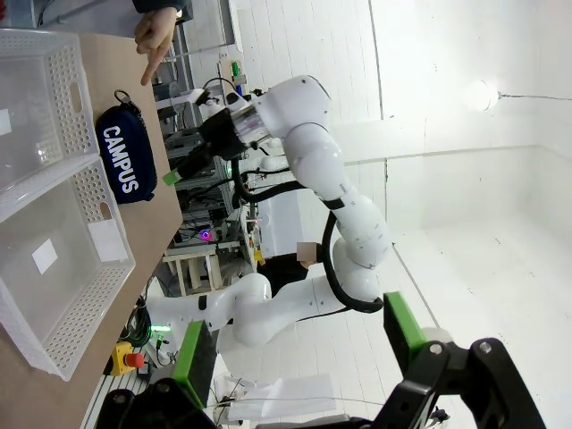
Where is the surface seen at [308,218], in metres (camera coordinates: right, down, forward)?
(0.295, -0.016, 4.301)

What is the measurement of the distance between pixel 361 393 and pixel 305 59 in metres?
3.738

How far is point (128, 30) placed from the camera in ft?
7.551

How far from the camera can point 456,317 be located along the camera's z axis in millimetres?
3039

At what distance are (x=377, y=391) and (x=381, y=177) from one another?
9.055 feet

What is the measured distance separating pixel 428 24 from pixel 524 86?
5.606 ft

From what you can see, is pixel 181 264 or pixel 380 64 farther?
pixel 380 64

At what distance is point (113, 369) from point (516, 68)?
17.070ft

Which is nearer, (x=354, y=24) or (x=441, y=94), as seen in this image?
(x=354, y=24)

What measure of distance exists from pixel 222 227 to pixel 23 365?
2564 mm

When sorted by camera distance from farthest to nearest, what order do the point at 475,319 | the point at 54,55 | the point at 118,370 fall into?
the point at 475,319, the point at 118,370, the point at 54,55

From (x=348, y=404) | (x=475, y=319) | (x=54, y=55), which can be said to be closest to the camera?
(x=54, y=55)

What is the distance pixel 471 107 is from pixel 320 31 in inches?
88.94

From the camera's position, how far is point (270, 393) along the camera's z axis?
3.775ft

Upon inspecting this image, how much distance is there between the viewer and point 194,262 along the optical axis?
9.965ft

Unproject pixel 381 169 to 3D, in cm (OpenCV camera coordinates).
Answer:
(127.7, -68.0, 422.4)

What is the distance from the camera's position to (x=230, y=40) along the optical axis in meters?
2.863

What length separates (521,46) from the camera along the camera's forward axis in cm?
322.6

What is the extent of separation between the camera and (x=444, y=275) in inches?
143.81

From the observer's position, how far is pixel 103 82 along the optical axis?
58.8 centimetres

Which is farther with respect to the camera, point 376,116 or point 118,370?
point 376,116

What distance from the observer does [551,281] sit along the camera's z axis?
2.923m

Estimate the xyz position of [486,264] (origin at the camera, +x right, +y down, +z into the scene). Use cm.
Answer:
(255.9, 56.7, 358.5)
